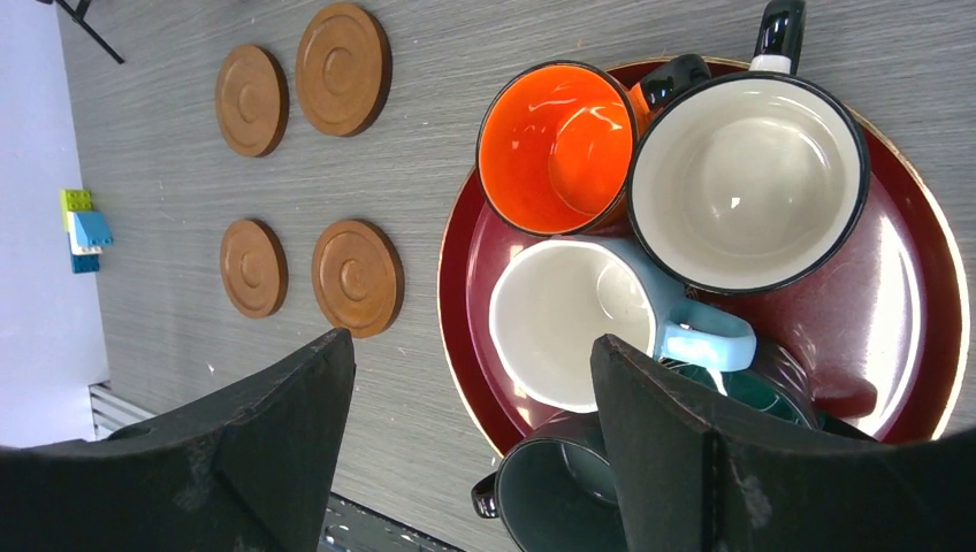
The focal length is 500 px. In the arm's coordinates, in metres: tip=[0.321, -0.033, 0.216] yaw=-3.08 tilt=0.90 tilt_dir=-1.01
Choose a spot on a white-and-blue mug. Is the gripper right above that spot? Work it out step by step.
White-and-blue mug: at (580, 288)
Going straight down, the gripper lands at: (640, 279)
Error right in the image ≈ -0.025 m
Error up in the image ≈ -0.002 m
Image right, in the arm's axes = (cos(yaw), sin(yaw)) = (cos(-3.08), sin(-3.08)) = (-0.998, -0.062)
Image up, in the arm's axes = (-sin(yaw), cos(yaw)) = (0.062, -0.998)
Move = error right × image right + error up × image up = -0.025 × (-0.998, -0.062) + (-0.002) × (0.062, -0.998) = (0.025, 0.004) m
Target = tip + move = (0.321, -0.033) + (0.025, 0.004) = (0.346, -0.029) m
Length of the move = √(0.025² + 0.004²) = 0.025 m
Lined up (within 0.02 m)? 0.025 ≥ 0.02, so no
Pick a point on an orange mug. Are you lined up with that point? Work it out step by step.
Orange mug: at (564, 125)
Going straight down, the gripper lands at: (640, 279)
Error right in the image ≈ -0.046 m
Error up in the image ≈ 0.099 m
Image right, in the arm's axes = (cos(yaw), sin(yaw)) = (cos(-3.08), sin(-3.08)) = (-0.998, -0.062)
Image up, in the arm's axes = (-sin(yaw), cos(yaw)) = (0.062, -0.998)
Move = error right × image right + error up × image up = -0.046 × (-0.998, -0.062) + 0.099 × (0.062, -0.998) = (0.052, -0.096) m
Target = tip + move = (0.321, -0.033) + (0.052, -0.096) = (0.373, -0.129) m
Length of the move = √(0.052² + (-0.096)²) = 0.109 m
Lined up (within 0.02 m)? 0.109 ≥ 0.02, so no
